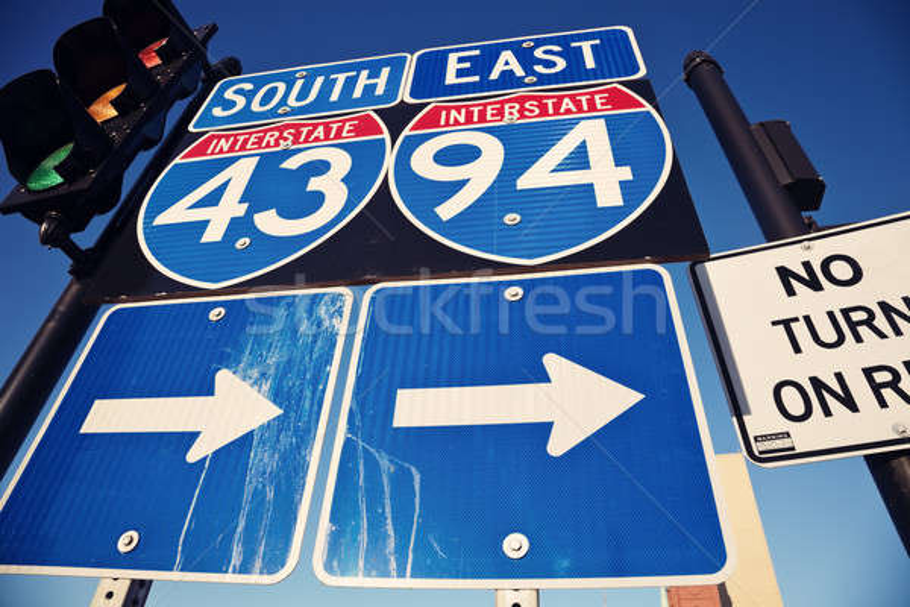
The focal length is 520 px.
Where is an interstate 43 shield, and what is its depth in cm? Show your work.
Position in the image: (258, 198)
Edges: (143, 249), (389, 140)
Span in the image = sqrt((389 - 143)^2 + (249 - 140)^2) = 269 px
Actual span ≈ 60.0 cm
Depth = focal length * actual span / span in the image = 520 * 60.0 / 269 = 116.0 cm
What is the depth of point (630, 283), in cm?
81.4
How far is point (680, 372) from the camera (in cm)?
72.5
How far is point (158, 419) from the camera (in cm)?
80.9
